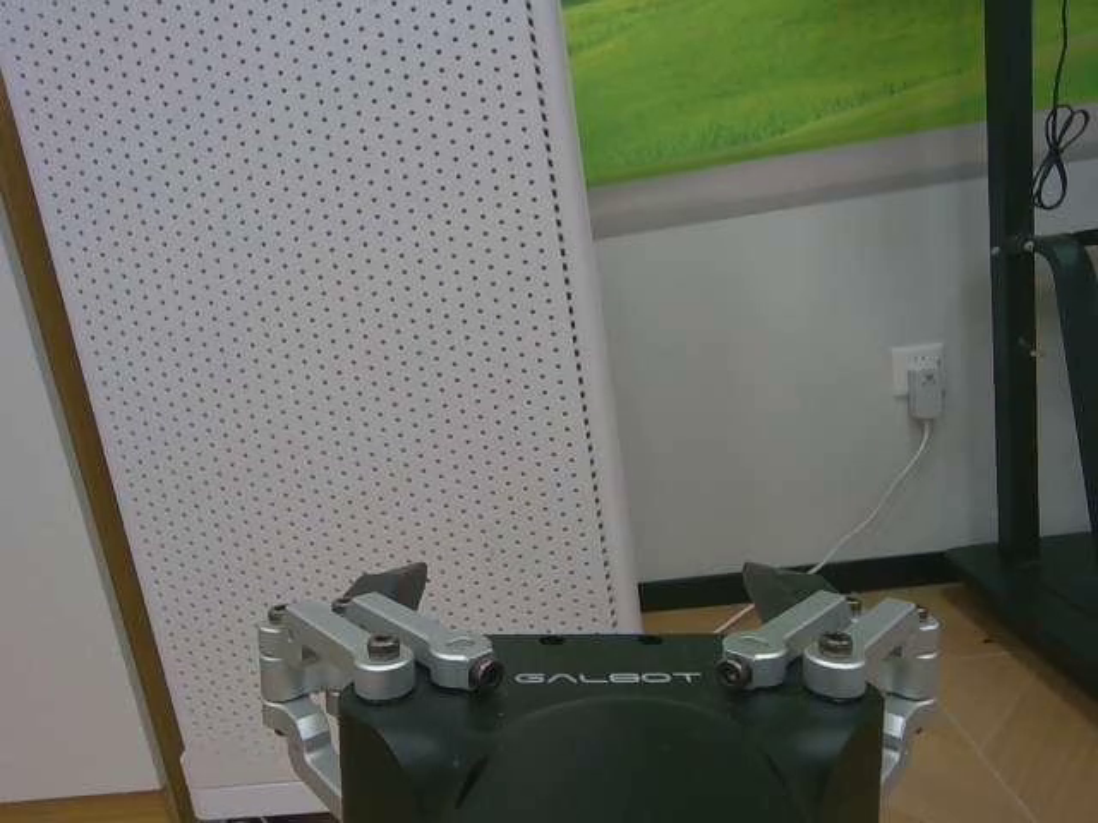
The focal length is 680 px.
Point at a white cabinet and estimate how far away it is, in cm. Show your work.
Position in the image: (326, 345)
Endpoints: (93, 396), (597, 312)
Size in pixels = sqrt((597 - 93)^2 + (396 - 312)^2) = 511 px
Actual size ≈ 54.0 cm
Depth = focal length * actual size / size in pixels = 680 * 54.0 / 511 = 71.9 cm
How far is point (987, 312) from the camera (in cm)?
111.9
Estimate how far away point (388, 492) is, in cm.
70.7
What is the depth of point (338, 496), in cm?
71.3
